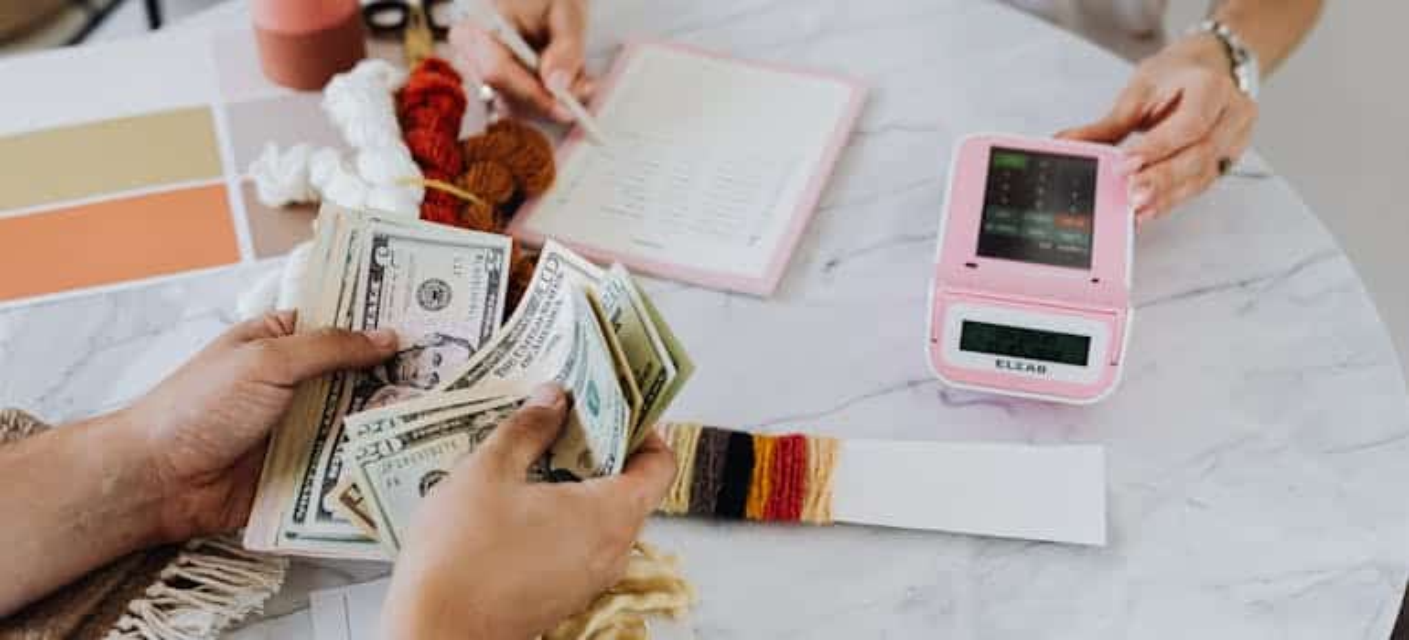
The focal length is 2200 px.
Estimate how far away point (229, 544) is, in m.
0.943
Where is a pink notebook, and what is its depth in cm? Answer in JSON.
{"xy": [698, 167], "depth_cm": 114.0}
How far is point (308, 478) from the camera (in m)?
0.932
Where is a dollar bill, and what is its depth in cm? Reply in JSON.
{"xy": [374, 295], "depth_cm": 95.4}
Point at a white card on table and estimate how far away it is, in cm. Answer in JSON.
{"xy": [974, 489], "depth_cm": 98.0}
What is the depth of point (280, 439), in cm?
94.0
